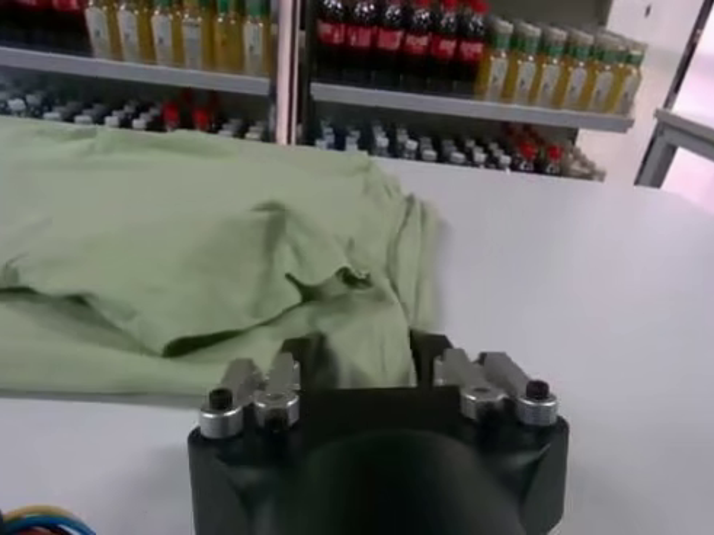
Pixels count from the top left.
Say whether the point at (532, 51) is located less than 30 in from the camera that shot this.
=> No
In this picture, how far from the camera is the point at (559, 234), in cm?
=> Its depth is about 38.0 cm.
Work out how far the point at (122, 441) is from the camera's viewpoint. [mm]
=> The point at (122, 441) sits about 188 mm away.
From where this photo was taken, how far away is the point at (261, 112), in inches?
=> 57.3 in from the camera.
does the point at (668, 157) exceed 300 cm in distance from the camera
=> No
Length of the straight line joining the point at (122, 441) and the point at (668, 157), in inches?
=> They're about 54.3 in apart.
